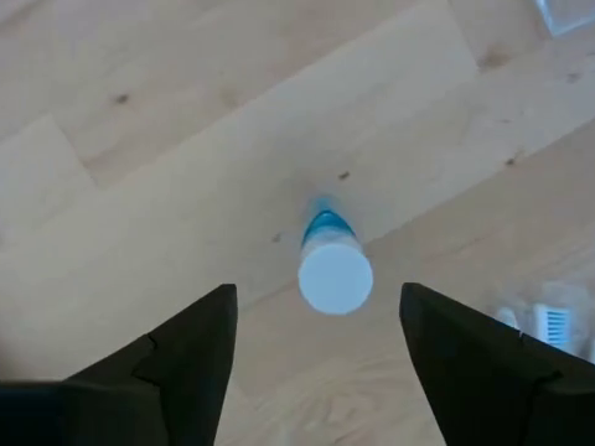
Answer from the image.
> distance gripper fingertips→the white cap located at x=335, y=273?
24mm away.
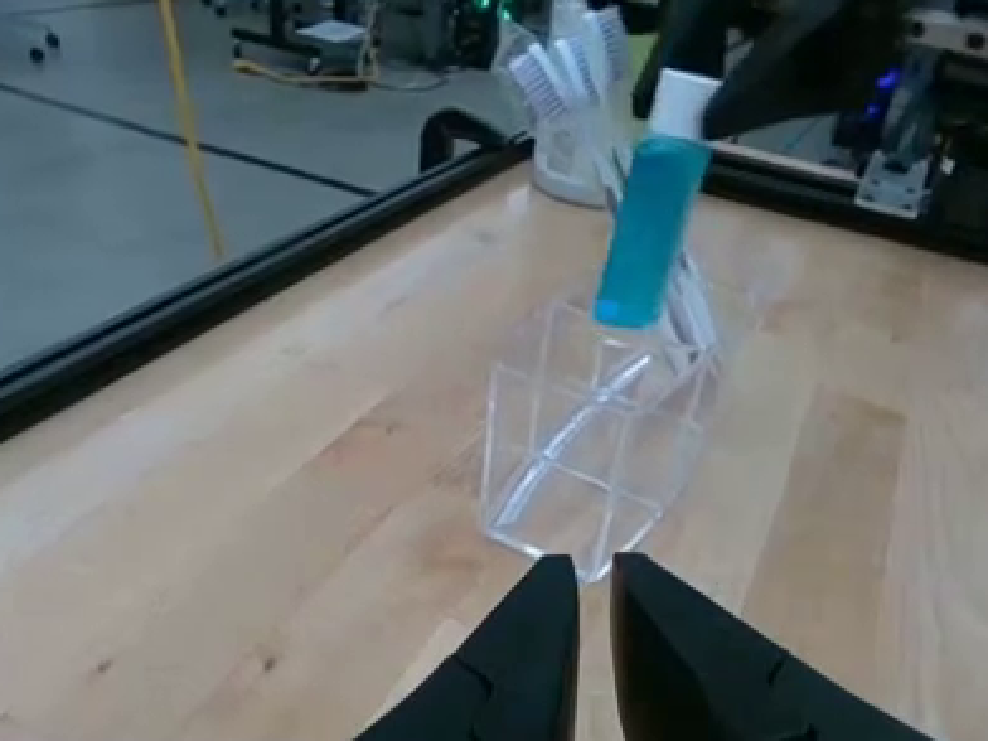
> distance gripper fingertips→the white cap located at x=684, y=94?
212mm away.
